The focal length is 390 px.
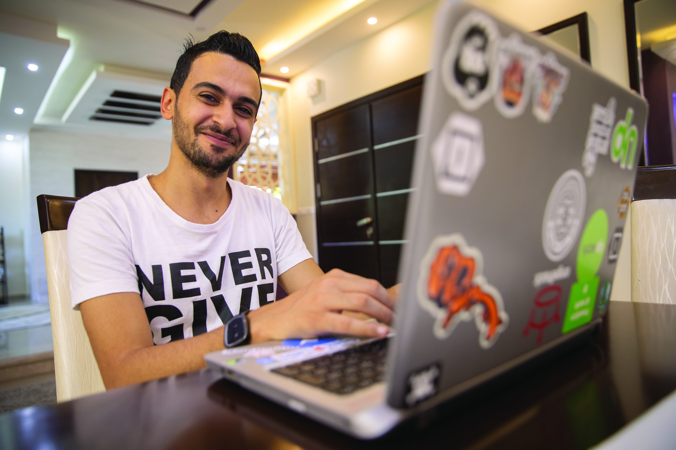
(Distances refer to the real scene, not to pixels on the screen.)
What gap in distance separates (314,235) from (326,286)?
174 inches

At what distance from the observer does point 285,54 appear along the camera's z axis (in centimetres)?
450

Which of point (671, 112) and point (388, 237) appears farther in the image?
point (388, 237)

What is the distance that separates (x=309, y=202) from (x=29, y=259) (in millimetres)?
6173

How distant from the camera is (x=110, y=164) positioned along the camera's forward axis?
8484 mm

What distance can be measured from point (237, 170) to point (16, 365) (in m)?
2.80

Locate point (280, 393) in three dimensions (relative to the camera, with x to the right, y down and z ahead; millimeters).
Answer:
(-51, 151, 353)

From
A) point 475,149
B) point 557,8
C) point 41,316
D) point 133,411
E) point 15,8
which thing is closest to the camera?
point 475,149

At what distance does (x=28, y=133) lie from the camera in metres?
7.45

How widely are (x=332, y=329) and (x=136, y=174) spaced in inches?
373

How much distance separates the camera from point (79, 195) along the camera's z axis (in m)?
8.11

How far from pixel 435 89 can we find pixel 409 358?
0.57ft

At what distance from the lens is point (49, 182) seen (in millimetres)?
7652

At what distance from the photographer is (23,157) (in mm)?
8055

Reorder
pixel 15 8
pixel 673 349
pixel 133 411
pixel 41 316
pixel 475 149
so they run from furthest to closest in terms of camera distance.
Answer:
pixel 41 316 → pixel 15 8 → pixel 673 349 → pixel 133 411 → pixel 475 149

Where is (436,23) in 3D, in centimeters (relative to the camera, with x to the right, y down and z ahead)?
(6, -12, 23)

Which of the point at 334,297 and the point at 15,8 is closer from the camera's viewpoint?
the point at 334,297

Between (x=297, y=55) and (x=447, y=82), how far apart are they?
473 cm

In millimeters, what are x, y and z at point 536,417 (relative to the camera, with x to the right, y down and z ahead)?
(167, 163, 333)

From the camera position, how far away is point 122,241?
91 cm

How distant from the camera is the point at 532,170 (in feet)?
1.06

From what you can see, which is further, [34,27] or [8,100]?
[8,100]

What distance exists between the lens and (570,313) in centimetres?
45
